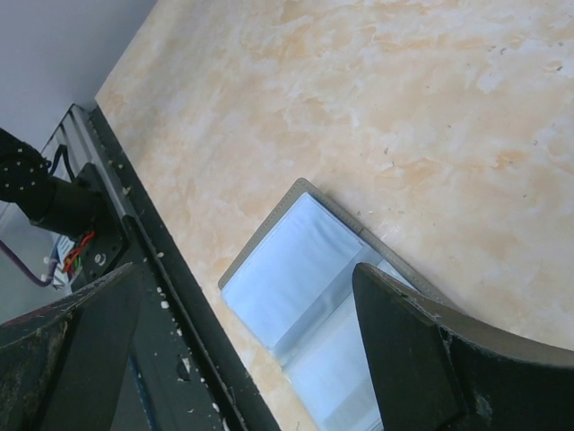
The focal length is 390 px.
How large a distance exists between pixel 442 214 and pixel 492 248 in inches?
1.29

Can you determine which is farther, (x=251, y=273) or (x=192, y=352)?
(x=192, y=352)

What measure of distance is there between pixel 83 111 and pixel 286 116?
0.488m

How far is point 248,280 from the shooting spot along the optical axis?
0.263m

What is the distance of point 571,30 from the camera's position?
0.742ft

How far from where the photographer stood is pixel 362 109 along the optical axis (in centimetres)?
29.1

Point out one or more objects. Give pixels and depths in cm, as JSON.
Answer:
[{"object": "holder", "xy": [299, 260], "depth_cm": 25.2}]

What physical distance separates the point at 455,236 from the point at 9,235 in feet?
2.311

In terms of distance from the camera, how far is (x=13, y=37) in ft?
1.849

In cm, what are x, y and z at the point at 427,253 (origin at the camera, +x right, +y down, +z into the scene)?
(8.0, 2.2, 22.9)

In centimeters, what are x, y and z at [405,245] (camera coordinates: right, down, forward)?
(7.1, 1.8, 23.8)

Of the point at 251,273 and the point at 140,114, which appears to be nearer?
the point at 251,273

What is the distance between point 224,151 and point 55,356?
30.5cm

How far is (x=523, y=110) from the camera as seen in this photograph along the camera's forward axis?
226mm

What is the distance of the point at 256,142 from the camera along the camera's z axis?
1.140ft

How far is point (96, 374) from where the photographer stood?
10.0cm

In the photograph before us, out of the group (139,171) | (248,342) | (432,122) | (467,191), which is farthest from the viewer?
(139,171)

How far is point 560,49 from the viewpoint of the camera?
0.740 feet
